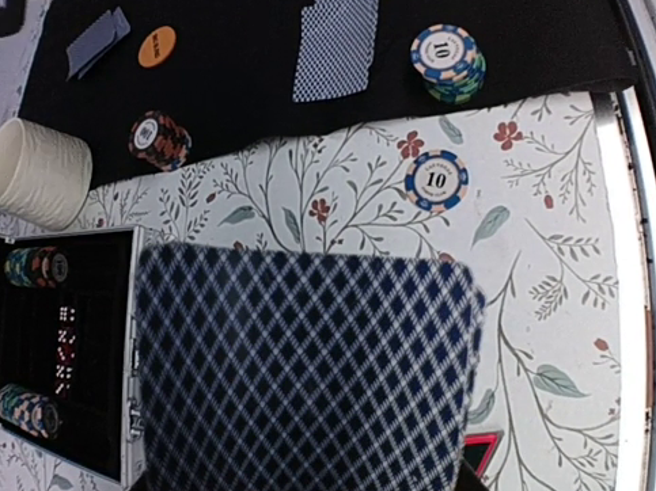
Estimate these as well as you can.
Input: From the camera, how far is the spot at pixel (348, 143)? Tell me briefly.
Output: Roughly 30.8 centimeters from the viewpoint.
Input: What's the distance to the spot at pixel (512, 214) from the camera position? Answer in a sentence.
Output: I'd estimate 25.7 centimeters.
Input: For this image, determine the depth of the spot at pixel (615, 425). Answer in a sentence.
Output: Its depth is about 21.0 centimeters.
